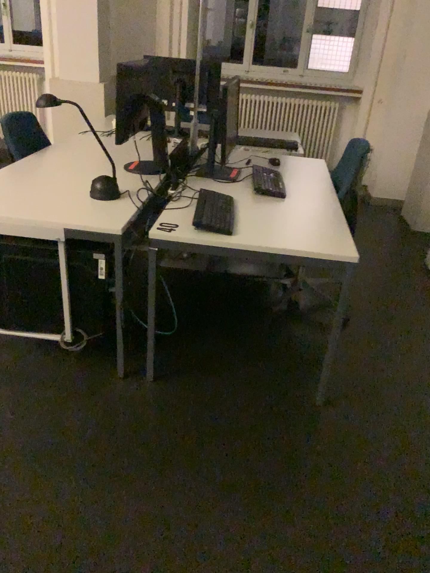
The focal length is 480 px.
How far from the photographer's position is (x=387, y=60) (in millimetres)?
4418

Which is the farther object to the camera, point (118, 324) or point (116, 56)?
point (116, 56)

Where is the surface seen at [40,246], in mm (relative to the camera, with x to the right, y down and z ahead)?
(-716, -140, 1960)

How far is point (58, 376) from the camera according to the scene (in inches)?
84.3

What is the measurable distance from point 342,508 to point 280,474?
0.24m

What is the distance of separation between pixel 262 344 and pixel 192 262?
847 millimetres

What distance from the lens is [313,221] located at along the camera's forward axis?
209 cm

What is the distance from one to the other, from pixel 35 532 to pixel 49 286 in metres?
0.96

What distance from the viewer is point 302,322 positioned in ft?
8.98

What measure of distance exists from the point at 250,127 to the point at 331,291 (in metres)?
2.35

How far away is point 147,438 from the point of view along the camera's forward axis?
6.10 ft

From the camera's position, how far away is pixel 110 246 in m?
1.92

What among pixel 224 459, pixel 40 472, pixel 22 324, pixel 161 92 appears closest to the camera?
pixel 40 472

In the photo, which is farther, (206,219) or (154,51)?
(154,51)

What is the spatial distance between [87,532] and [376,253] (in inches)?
118

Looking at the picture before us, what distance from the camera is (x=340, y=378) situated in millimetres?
2303

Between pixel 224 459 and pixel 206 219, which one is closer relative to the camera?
pixel 224 459

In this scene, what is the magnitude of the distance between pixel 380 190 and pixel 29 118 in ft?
11.4

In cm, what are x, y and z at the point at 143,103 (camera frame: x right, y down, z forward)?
(-35, -88, 235)

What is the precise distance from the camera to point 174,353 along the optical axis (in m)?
2.39

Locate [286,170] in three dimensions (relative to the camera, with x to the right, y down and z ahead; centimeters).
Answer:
(45, -68, 293)

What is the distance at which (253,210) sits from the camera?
2.18 m

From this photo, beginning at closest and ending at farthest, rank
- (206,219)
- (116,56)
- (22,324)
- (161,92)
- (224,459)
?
(224,459) → (206,219) → (22,324) → (161,92) → (116,56)
